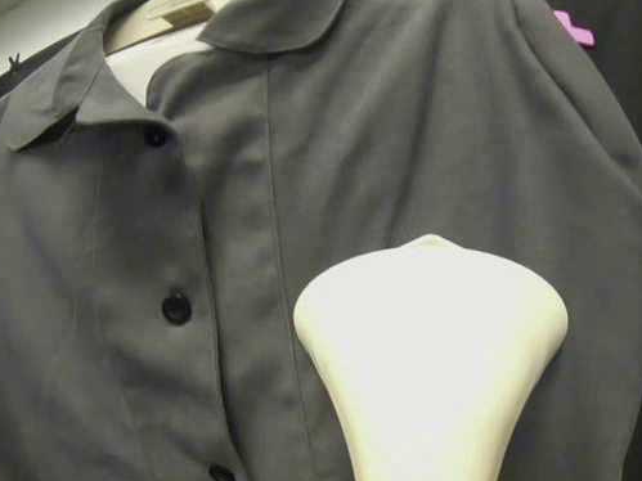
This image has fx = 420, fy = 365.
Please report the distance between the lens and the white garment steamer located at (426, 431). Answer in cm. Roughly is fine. ~10 cm.
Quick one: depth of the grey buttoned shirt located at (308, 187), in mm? ~187 mm.
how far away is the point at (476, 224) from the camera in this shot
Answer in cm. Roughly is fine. ~18 cm.
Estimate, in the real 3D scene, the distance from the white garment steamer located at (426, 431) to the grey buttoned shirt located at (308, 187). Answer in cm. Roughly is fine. ~13 cm.
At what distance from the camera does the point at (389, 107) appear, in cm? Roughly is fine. ~19 cm.
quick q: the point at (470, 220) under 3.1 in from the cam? No.
